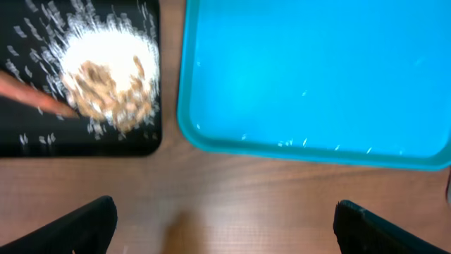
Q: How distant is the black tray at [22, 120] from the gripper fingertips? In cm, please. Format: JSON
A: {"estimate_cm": 30.4}
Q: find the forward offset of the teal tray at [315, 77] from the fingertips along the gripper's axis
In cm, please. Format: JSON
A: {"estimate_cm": 23.2}
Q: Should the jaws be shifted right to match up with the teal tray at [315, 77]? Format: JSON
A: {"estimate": true}
